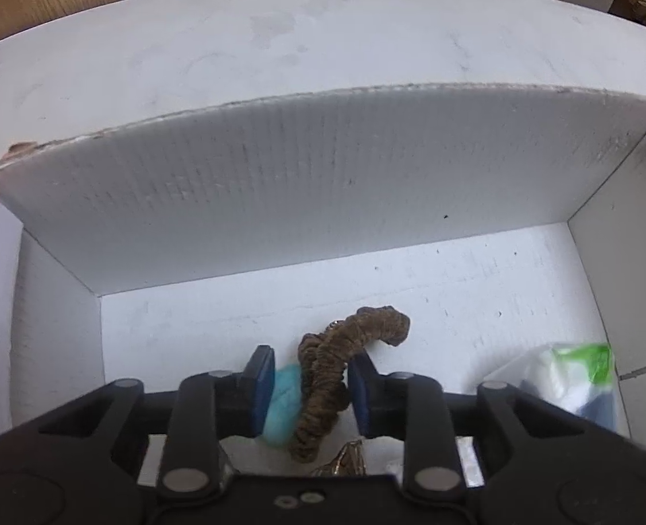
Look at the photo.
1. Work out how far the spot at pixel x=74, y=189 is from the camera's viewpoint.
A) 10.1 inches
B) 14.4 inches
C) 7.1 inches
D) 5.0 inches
D)
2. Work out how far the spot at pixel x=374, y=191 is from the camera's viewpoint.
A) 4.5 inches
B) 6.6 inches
B)
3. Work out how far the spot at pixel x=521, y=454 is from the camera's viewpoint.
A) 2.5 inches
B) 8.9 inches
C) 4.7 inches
A)
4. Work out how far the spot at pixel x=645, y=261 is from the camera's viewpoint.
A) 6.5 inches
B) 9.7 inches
A)
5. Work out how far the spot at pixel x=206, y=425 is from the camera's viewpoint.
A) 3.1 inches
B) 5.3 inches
A)
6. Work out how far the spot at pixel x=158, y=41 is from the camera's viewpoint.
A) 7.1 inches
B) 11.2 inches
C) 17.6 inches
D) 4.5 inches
B)
